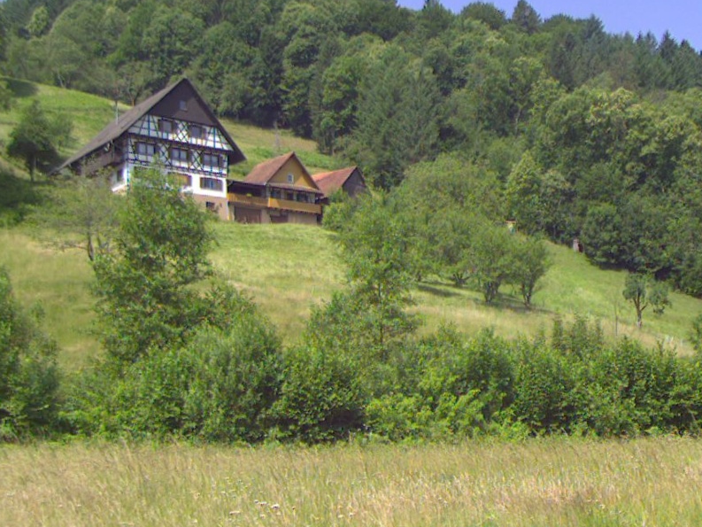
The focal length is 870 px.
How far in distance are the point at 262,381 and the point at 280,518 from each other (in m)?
21.0

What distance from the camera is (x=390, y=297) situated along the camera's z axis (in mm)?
42652

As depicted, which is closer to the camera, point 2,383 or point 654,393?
point 2,383

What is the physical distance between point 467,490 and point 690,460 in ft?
9.49

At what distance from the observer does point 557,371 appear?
30.1m

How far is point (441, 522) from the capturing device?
707 centimetres

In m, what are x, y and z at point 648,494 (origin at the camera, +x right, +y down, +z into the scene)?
(3.08, 2.29, 8.72)

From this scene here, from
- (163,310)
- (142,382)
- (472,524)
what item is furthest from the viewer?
(163,310)

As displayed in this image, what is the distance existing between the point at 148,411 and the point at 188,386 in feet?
8.02

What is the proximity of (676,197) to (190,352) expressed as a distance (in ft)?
113

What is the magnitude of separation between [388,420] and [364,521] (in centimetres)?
2102

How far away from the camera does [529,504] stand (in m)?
7.82

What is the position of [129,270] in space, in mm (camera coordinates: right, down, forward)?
(-10036, 391, 40247)

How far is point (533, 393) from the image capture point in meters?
29.6

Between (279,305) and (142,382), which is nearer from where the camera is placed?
(142,382)

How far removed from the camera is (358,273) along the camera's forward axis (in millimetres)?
42374

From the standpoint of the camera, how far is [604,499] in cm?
813

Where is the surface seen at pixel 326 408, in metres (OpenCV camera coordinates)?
(-0.75, 4.37, 26.93)

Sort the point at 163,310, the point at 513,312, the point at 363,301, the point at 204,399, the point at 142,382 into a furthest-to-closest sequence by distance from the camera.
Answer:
the point at 513,312
the point at 363,301
the point at 163,310
the point at 142,382
the point at 204,399

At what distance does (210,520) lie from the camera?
7389mm

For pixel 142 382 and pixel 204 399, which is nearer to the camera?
pixel 204 399

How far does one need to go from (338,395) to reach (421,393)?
331cm

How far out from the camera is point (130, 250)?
40.5m
